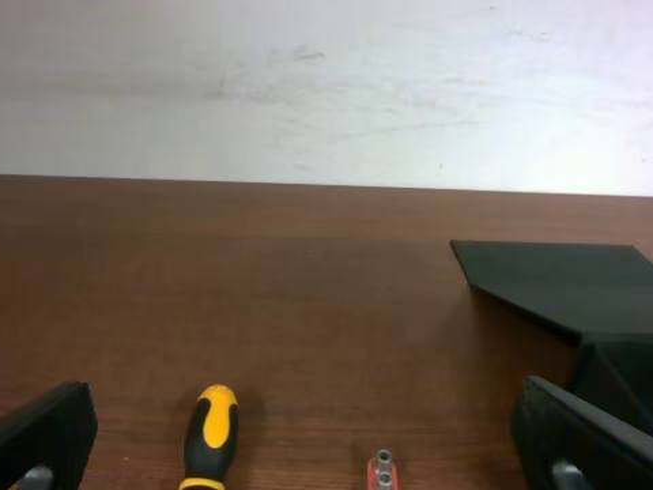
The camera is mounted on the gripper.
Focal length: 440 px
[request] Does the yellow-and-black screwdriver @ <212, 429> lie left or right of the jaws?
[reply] left
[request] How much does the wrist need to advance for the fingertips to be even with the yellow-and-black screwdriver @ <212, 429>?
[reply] approx. 10.7cm
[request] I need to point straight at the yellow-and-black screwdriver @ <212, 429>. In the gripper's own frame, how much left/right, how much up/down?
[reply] 5.2cm left and 13.0cm down
